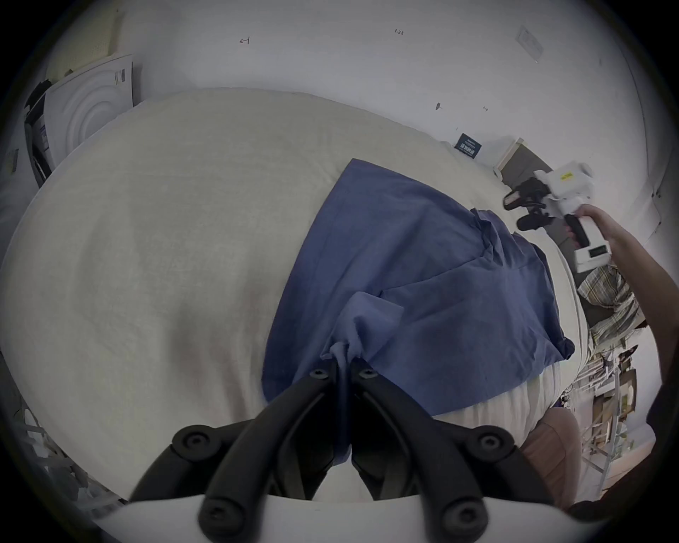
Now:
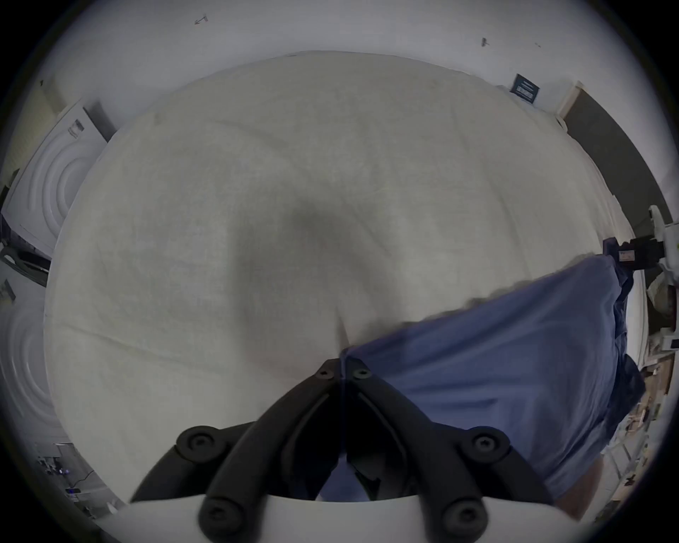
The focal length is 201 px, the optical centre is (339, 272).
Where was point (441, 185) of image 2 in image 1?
[354, 155]
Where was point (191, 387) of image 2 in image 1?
[200, 184]
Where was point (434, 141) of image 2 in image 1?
[359, 144]
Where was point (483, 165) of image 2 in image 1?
[386, 157]
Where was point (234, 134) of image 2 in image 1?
[256, 119]
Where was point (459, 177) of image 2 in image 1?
[366, 156]
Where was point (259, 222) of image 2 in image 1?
[265, 145]
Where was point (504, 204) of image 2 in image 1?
[392, 170]
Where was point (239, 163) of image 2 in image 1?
[258, 128]
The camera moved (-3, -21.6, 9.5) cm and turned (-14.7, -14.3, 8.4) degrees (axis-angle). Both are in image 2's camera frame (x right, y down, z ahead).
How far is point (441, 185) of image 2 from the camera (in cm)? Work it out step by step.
Match in image 1: (354, 155)
Lens distortion: too large to triangulate
Depth by eye ≈ 15.5 cm
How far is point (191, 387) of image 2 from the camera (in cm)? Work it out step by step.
Match in image 1: (200, 184)
Lens distortion: too large to triangulate
Depth by eye ≈ 10.3 cm
